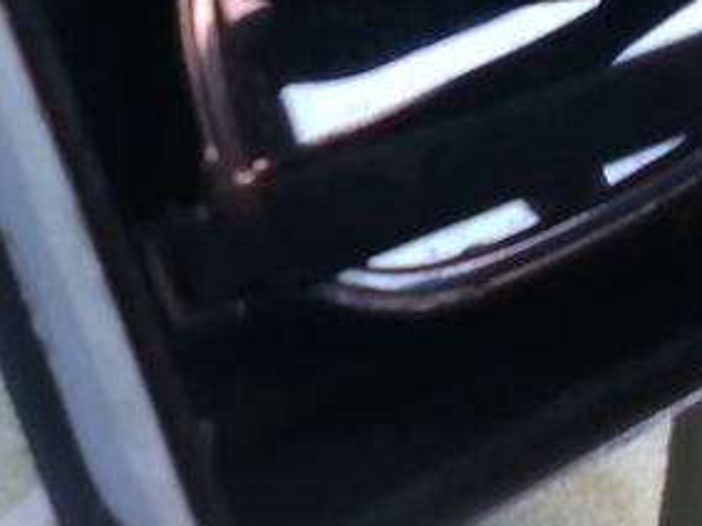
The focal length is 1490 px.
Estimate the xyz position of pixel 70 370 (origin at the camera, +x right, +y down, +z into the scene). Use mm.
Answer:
(-20, 8, 106)

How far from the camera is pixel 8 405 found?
11.7cm

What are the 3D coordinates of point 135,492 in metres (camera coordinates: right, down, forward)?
(-0.015, 0.016, 0.102)

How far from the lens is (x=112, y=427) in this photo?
0.100 m

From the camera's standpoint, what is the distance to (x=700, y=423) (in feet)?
0.347

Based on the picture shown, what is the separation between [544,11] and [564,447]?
3.3 cm

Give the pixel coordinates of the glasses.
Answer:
(509, 83)

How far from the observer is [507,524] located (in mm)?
131

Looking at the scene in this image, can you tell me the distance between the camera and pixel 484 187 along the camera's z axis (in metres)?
0.096

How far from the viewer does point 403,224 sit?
9.4cm

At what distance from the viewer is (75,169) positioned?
0.084 meters

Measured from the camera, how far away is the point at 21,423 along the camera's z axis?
0.384ft
